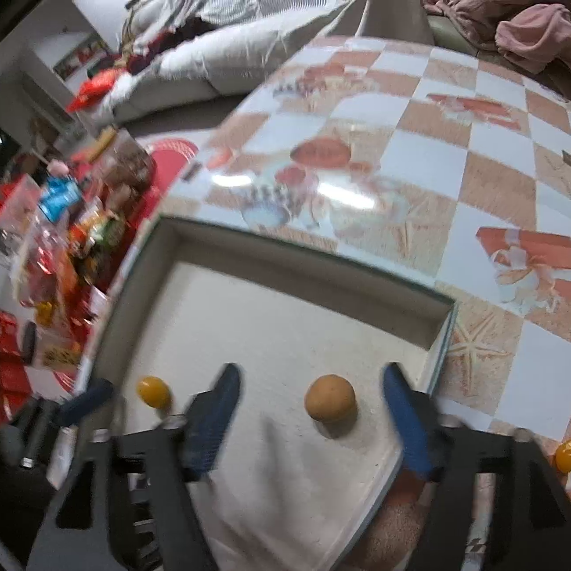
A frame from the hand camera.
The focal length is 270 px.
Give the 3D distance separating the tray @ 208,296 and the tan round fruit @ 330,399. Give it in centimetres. ~11.2 centimeters
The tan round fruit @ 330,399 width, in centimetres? ~2.5 centimeters
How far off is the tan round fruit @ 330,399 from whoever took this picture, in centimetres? ~12.2 centimeters
